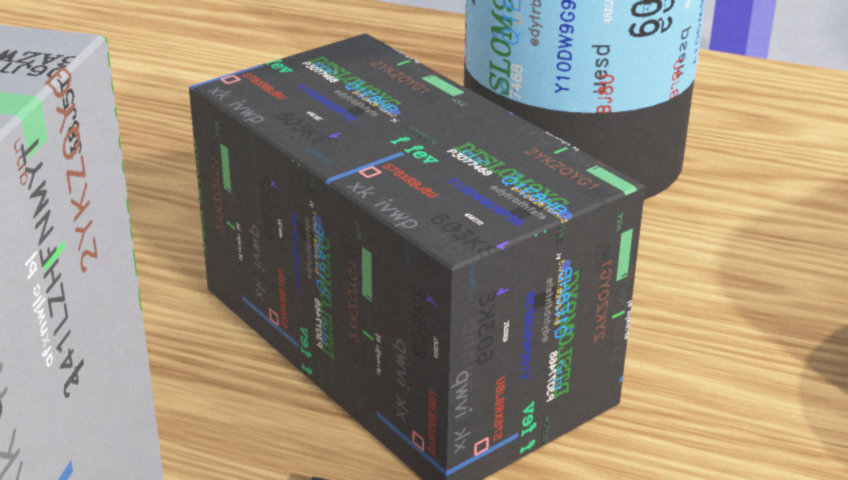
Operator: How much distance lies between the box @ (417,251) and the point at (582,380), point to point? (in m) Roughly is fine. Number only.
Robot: 0.08
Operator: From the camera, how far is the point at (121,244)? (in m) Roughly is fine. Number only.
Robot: 0.23
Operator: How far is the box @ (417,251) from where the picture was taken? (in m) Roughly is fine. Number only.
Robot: 0.32
